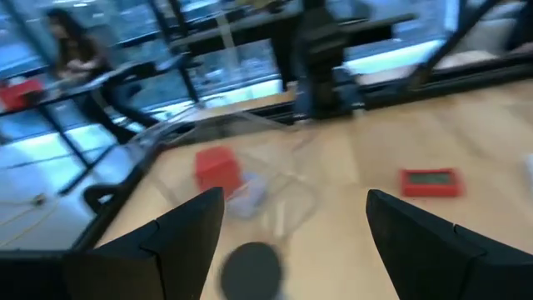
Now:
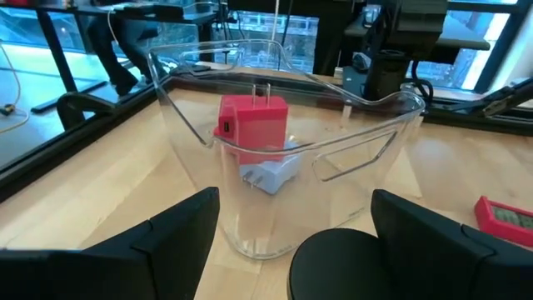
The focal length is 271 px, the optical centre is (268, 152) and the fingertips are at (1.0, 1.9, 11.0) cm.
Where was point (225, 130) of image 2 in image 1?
[200, 183]
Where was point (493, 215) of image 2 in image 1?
[409, 182]
